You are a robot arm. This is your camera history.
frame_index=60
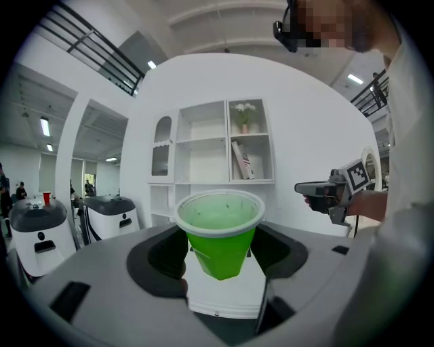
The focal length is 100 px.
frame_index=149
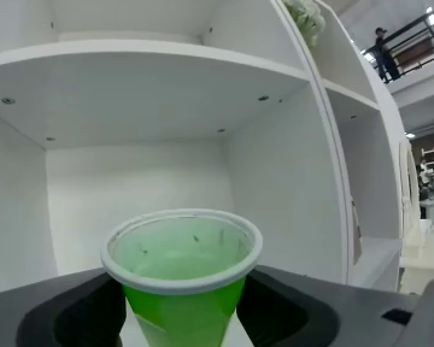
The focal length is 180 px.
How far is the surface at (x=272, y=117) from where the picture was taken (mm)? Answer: 288
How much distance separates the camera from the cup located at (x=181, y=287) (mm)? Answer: 51
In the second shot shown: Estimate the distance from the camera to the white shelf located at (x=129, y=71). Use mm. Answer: 143
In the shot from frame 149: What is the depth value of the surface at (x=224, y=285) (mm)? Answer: 57
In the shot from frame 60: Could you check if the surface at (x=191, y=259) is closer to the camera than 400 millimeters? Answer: No
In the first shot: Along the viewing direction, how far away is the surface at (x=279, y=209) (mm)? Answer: 768
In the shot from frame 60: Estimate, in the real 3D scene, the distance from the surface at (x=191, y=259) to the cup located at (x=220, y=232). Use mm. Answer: 1138
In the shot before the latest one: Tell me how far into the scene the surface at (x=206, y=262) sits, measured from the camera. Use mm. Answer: 94
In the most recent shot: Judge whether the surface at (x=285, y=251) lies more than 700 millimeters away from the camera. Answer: No
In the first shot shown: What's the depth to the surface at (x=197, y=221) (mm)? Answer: 107
